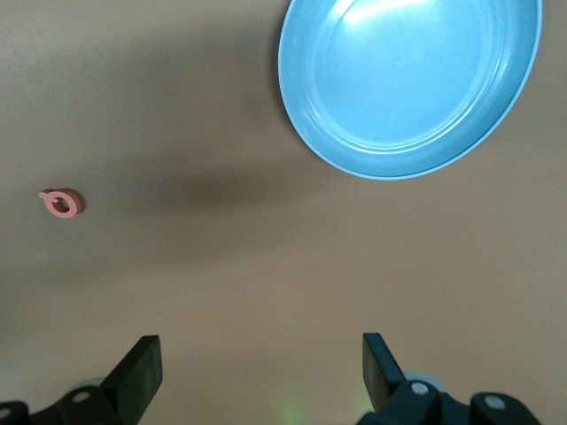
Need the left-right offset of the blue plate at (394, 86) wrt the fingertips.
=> right 11 centimeters
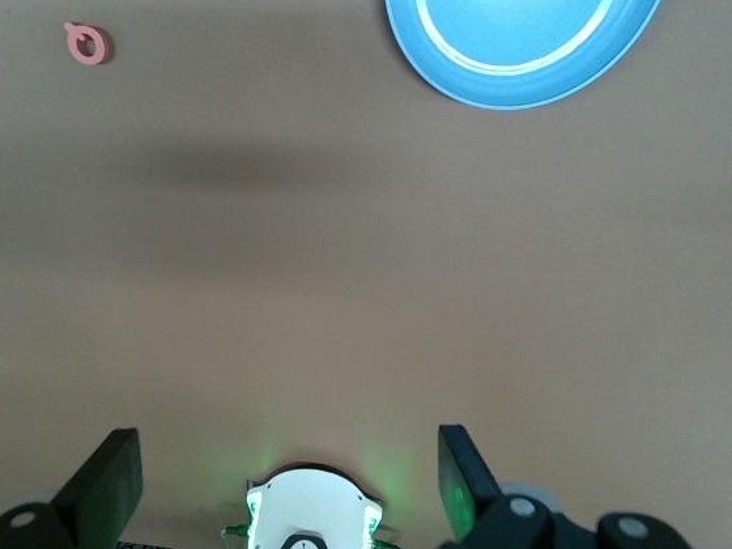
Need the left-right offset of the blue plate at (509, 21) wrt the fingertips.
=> right 16 centimeters
